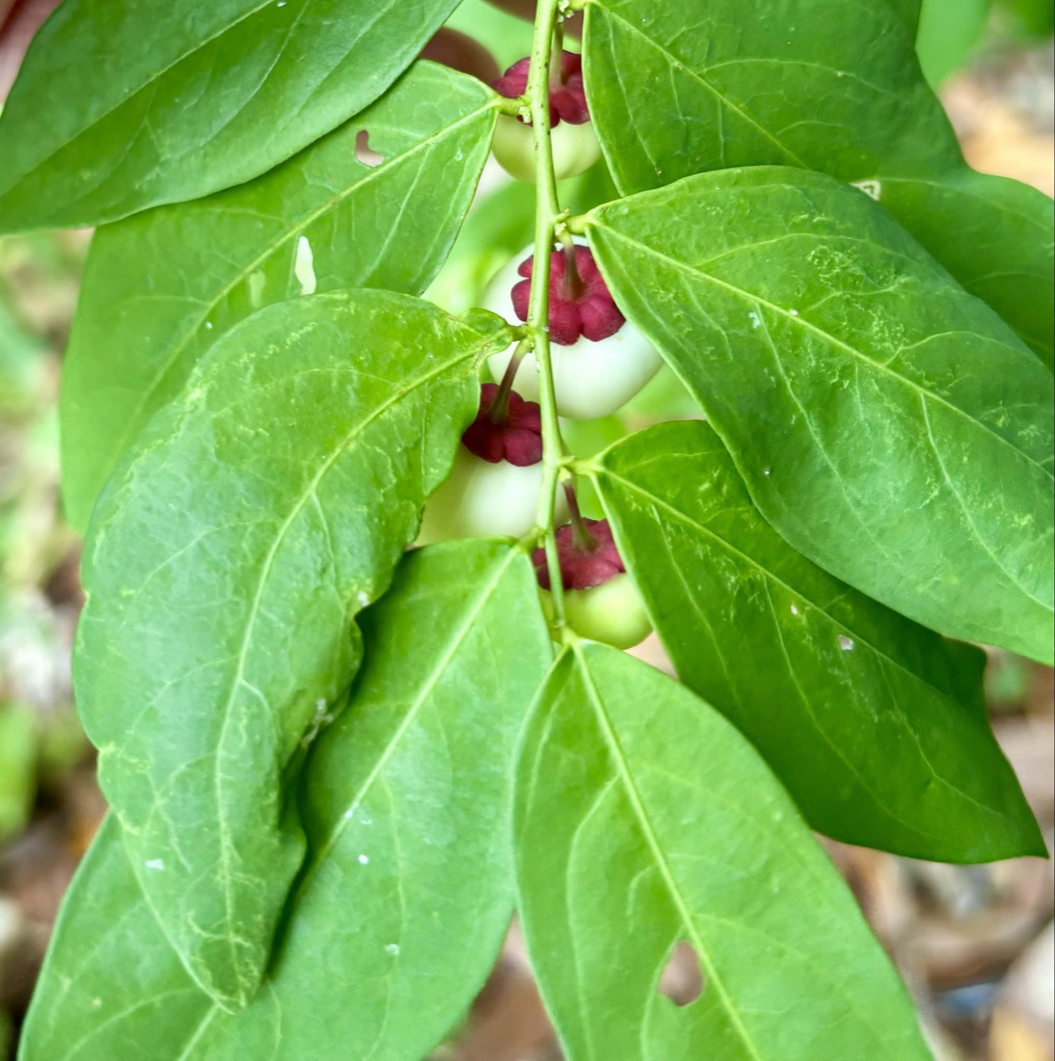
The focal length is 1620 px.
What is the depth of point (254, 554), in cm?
12.5
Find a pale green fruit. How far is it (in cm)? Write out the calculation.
Pixel: (576, 362)
Endpoints: (483, 302), (633, 393)
Size in the image = √((633 - 483)² + (393 - 302)²) = 175 px
Actual size ≈ 1.6 cm
Distance from the camera = focal length · actual size / size in the image = 1620 · 1.6 / 175 = 14.8 cm
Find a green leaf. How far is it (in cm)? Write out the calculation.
Pixel: (255, 588)
Endpoints: (170, 938), (350, 296)
Size in the image = √((350 - 170)² + (938 - 296)²) = 667 px
Actual size ≈ 5.2 cm
Distance from the camera = focal length · actual size / size in the image = 1620 · 5.2 / 667 = 12.6 cm
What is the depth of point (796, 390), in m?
0.129
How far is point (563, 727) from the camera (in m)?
0.129
